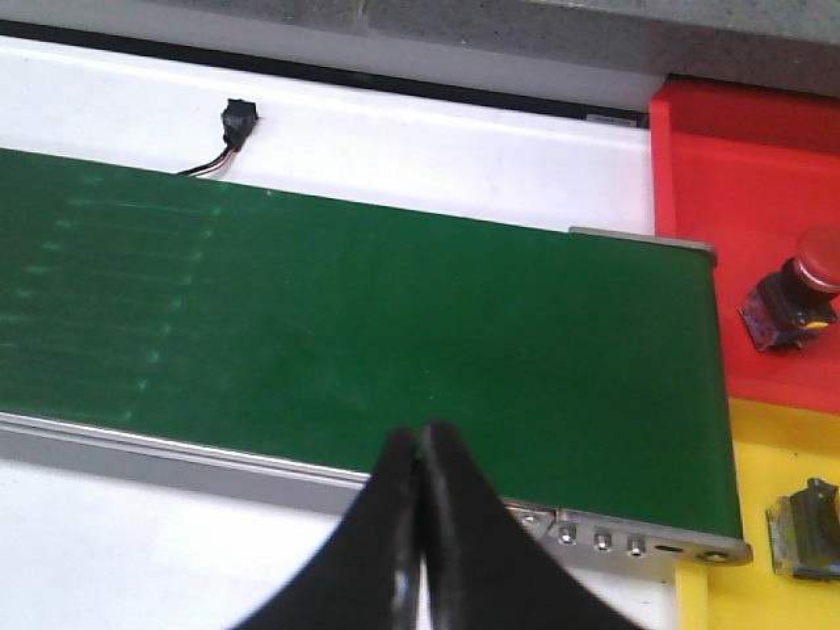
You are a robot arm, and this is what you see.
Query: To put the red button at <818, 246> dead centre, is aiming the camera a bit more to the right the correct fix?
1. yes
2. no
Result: 1
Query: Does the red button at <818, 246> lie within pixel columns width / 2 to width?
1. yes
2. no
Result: 1
